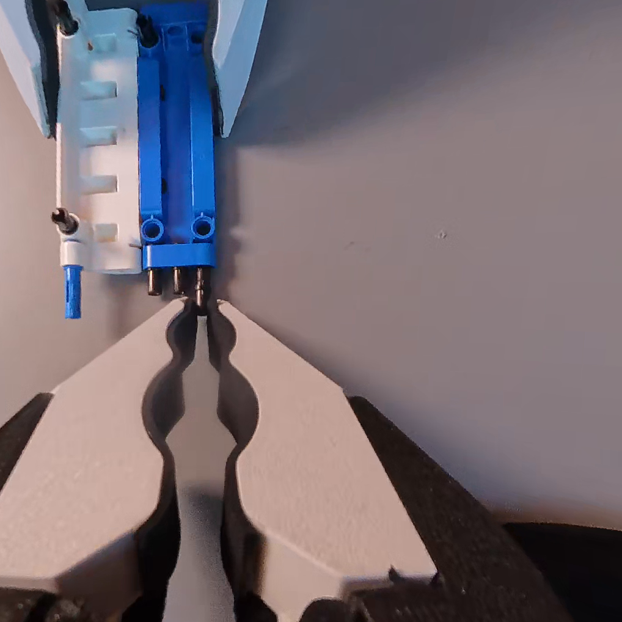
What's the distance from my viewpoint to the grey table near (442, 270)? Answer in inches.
Maybe 6.7 in.

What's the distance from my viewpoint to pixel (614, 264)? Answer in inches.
Maybe 7.0 in.

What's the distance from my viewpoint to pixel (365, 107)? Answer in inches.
Maybe 6.9 in.

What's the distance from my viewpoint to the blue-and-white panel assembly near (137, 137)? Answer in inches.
Maybe 6.1 in.

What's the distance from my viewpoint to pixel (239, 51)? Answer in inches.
Maybe 5.8 in.

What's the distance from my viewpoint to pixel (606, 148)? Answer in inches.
Maybe 7.3 in.

